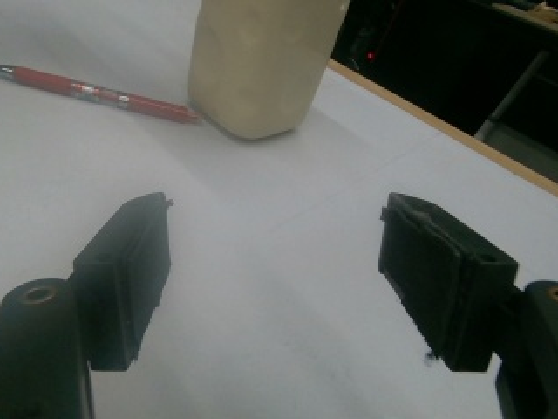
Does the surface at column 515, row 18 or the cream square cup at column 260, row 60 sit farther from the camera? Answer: The farther one is the surface at column 515, row 18.
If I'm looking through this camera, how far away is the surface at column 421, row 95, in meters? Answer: The surface at column 421, row 95 sits about 1.679 m away.
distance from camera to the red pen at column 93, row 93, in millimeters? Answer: 260 mm.
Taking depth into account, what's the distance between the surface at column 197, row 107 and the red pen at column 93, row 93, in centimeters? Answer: The distance is about 7.7 cm.
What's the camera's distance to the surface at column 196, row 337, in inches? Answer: Somewhere near 6.1 in.
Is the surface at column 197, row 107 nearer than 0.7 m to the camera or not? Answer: yes
